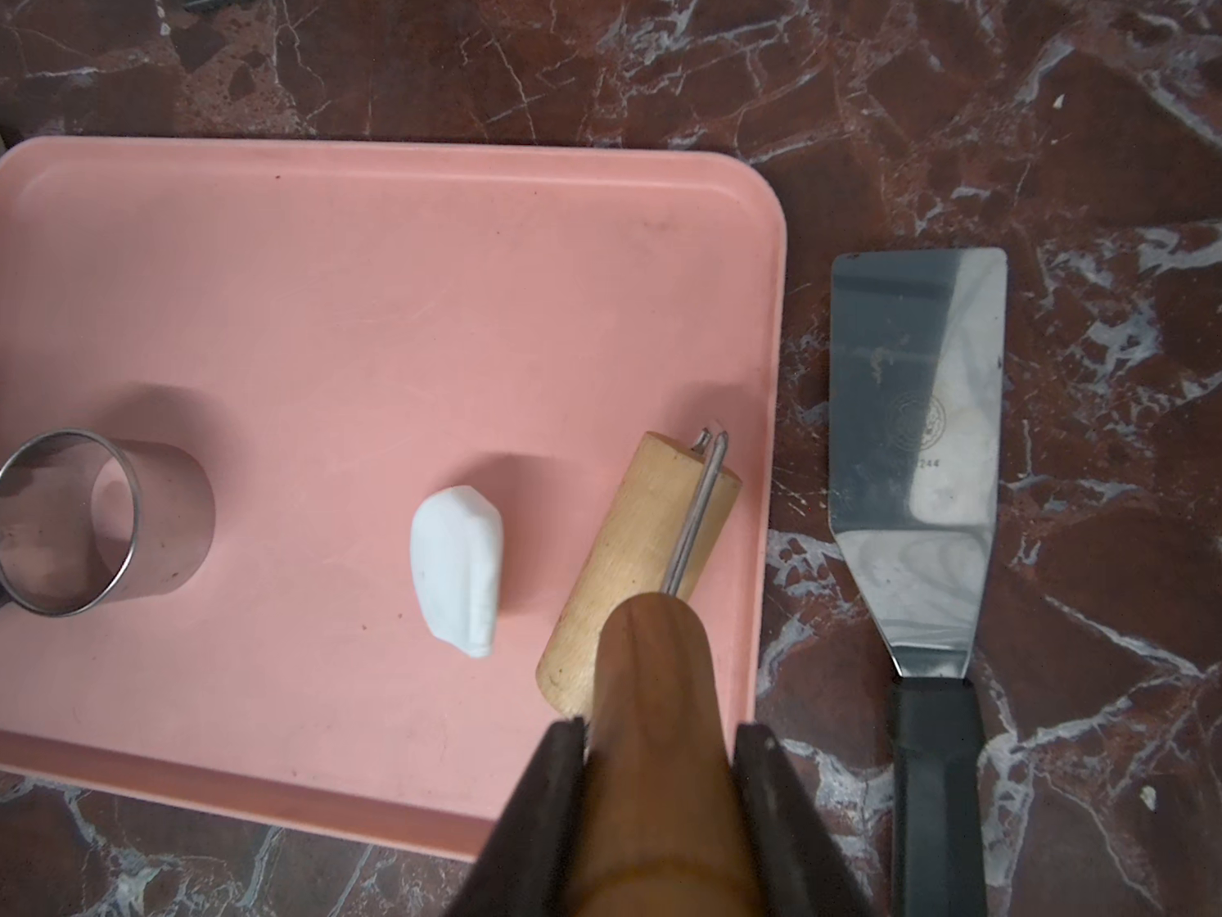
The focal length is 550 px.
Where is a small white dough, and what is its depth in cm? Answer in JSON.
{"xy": [457, 530], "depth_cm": 21.5}
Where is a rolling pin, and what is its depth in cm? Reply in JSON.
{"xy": [638, 536], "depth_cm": 18.3}
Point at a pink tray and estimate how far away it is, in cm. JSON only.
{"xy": [381, 321], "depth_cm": 24.7}
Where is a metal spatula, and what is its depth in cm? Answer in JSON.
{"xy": [916, 304], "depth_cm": 21.0}
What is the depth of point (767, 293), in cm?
22.7
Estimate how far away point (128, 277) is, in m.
0.26
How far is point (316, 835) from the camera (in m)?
0.24
